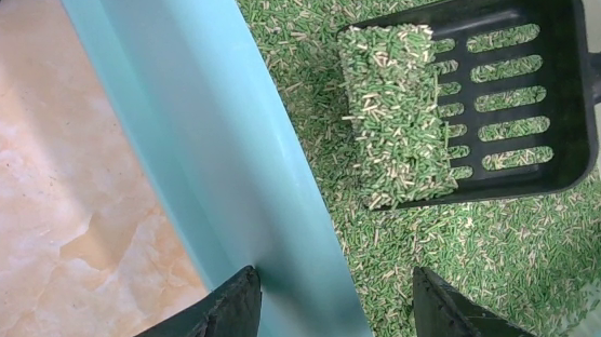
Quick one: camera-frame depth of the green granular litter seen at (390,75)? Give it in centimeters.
It's about 20.8 centimeters away.

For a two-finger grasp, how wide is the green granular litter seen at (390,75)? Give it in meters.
roughly 0.045 meters

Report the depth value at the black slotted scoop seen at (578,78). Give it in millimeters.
I'd estimate 189 millimeters.

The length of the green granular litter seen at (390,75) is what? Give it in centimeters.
Looks like 8.6 centimeters.

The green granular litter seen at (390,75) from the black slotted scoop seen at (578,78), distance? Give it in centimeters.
About 8.5 centimeters apart.

